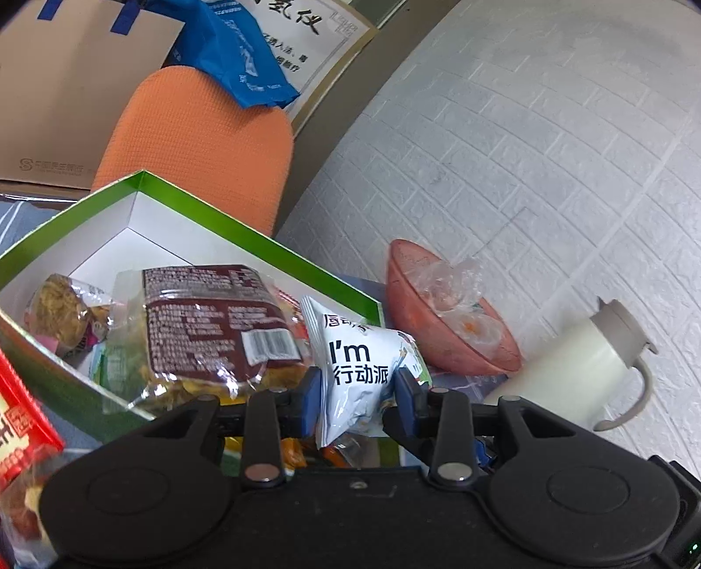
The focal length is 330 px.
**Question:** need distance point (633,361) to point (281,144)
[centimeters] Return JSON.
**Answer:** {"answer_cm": 68.5}

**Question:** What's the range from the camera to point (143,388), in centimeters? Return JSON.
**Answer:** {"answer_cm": 11.6}

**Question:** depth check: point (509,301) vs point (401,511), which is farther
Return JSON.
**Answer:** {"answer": "point (509,301)"}

